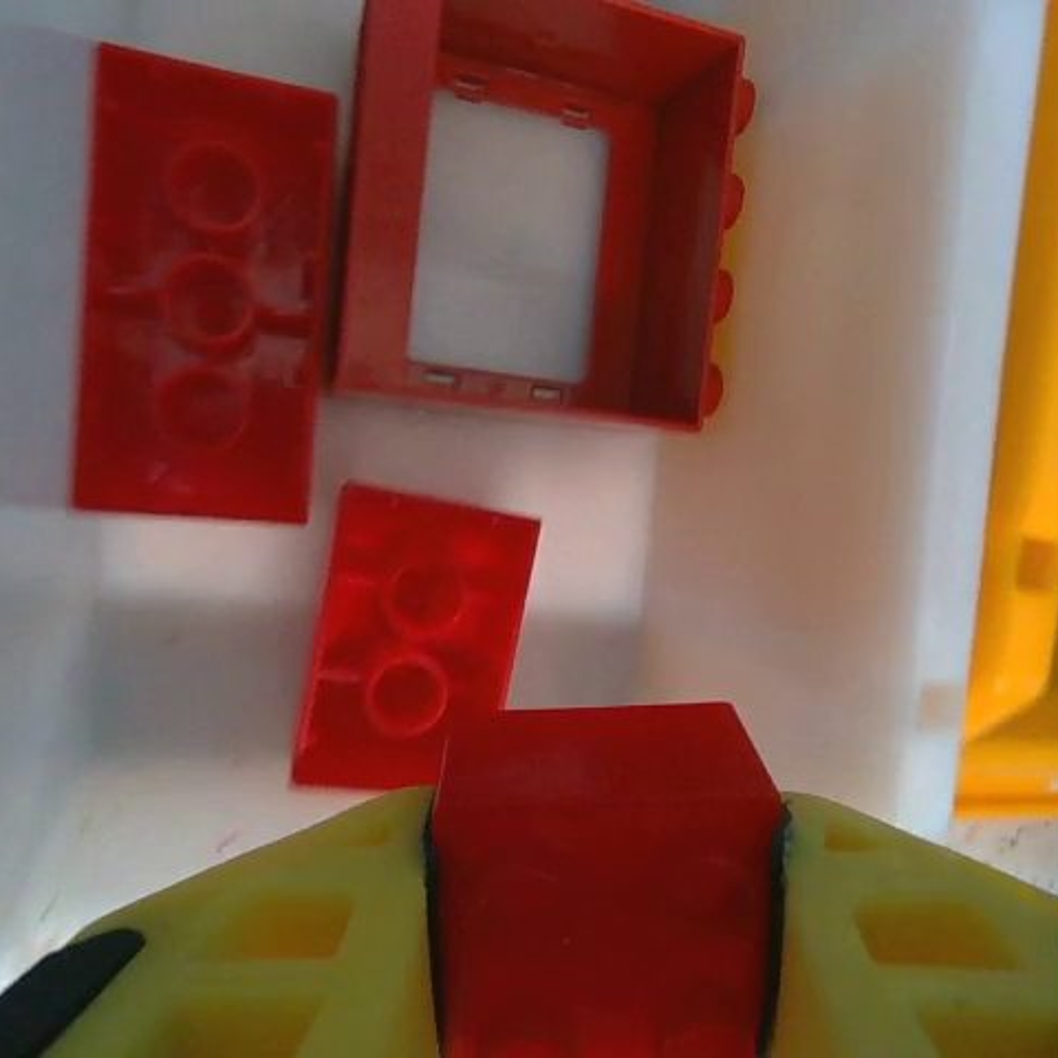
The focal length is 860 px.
Question: Does a band rising from the image's bottom edge touch the flat brick seen at <199, 287> before it touches the smaller brick seen at <415, 640>?
(1) yes
(2) no
Answer: (2) no

Question: If the image were displayed upside down on a monitor, which of the flat brick seen at <199, 287> or the smaller brick seen at <415, 640> would a viewer see further down the screen?
(1) the flat brick
(2) the smaller brick
Answer: (1) the flat brick

Question: If I stand where the camera is, which way do I move my hand to go from the flat brick seen at <199, 287> to the smaller brick seen at <415, 640>, right or left?
(1) left
(2) right
Answer: (2) right

Question: A sideways reach starts at the flat brick seen at <199, 287> and ends at the smaller brick seen at <415, 640>. Which image direction is that, left or right?
(1) left
(2) right
Answer: (2) right

